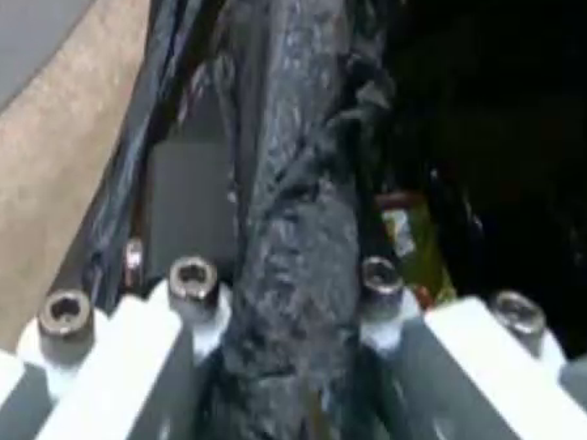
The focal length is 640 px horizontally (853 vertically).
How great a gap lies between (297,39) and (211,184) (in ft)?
0.079

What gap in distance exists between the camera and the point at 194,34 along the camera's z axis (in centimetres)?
14.5

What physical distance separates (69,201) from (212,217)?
0.505 metres

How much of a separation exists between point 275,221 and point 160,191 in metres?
0.023

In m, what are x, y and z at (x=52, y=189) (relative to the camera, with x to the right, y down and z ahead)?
(-0.227, -0.020, 0.575)

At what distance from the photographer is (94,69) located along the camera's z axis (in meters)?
0.653

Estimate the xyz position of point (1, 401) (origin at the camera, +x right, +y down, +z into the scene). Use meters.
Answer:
(-0.036, 0.017, 0.075)

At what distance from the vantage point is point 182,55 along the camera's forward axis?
143mm

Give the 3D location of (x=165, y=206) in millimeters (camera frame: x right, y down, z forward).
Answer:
(-22, -2, 108)

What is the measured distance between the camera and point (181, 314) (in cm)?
9.7

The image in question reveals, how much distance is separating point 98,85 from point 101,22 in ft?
0.241

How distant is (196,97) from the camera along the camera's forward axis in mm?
135

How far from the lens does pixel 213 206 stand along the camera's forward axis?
109 millimetres

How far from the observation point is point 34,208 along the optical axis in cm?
56.1

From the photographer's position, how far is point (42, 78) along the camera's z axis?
0.628m

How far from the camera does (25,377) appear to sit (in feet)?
0.261
